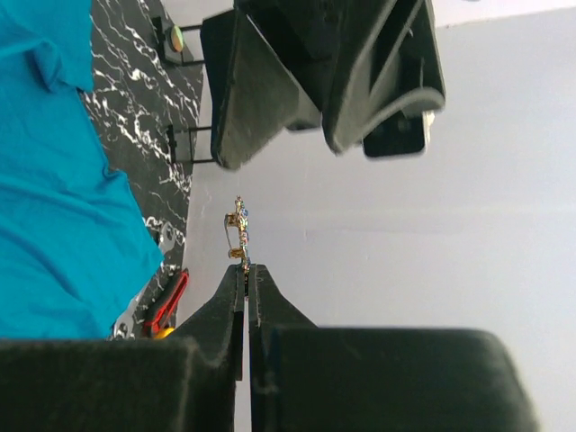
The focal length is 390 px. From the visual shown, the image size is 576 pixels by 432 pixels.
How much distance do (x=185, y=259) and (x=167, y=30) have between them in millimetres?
410

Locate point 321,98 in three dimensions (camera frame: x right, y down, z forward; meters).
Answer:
(0.019, -0.069, 0.233)

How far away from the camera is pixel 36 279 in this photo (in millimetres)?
365

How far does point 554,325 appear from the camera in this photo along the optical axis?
0.59 meters

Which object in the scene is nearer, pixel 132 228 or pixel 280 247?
pixel 132 228

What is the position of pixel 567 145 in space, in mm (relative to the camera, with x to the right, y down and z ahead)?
(446, -113, 665)

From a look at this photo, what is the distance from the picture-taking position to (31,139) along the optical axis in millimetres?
370

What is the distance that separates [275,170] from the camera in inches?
29.49

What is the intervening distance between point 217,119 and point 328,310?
53.7cm

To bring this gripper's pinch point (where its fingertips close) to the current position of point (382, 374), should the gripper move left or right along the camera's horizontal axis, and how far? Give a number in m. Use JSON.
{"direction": "right", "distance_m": 0.029}

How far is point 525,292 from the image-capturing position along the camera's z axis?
609mm

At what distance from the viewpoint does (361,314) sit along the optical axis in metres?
0.64

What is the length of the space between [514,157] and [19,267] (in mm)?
722

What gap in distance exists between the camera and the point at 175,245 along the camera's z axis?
2.271 feet

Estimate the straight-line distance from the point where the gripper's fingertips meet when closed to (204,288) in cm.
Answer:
58.1

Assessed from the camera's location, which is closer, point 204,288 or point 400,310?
point 400,310

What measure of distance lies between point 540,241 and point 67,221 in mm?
666

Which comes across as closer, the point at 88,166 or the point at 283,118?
the point at 283,118

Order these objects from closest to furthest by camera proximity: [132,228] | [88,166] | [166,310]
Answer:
[88,166]
[132,228]
[166,310]

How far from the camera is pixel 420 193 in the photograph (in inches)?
26.91

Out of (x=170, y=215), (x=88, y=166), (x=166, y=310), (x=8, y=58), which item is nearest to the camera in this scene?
(x=8, y=58)

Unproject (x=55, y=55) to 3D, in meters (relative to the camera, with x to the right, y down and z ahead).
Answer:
(-0.232, -0.161, 0.368)

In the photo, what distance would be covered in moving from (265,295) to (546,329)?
2.064ft

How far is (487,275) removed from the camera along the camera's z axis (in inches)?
24.60

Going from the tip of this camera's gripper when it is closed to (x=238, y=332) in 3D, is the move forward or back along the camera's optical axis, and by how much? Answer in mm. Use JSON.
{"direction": "back", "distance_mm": 68}

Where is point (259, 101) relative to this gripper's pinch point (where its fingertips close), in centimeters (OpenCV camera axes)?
(0.8, -7.1, 3.0)

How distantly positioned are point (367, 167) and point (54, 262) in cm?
52.5
